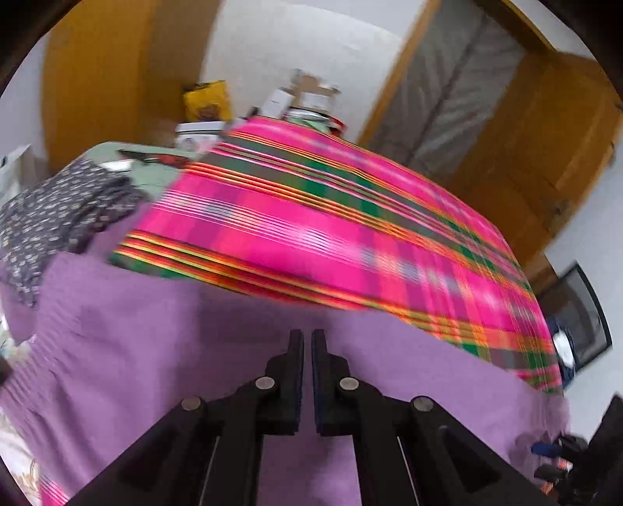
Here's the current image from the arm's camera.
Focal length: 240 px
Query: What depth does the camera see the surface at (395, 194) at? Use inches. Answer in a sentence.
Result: The distance between the lens and the surface at (395, 194) is 14.4 in.
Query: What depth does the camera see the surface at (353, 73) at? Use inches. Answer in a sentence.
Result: The distance between the lens and the surface at (353, 73) is 32.9 in.
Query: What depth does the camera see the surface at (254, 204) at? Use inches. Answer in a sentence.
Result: The distance between the lens and the surface at (254, 204) is 9.1 in.
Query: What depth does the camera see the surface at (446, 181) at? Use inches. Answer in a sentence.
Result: The distance between the lens and the surface at (446, 181) is 57.5 in.
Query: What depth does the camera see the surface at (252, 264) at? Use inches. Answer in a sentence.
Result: The distance between the lens and the surface at (252, 264) is 7.3 in.
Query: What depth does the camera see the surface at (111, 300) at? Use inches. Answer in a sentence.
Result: The distance between the lens and the surface at (111, 300) is 4.5 in.
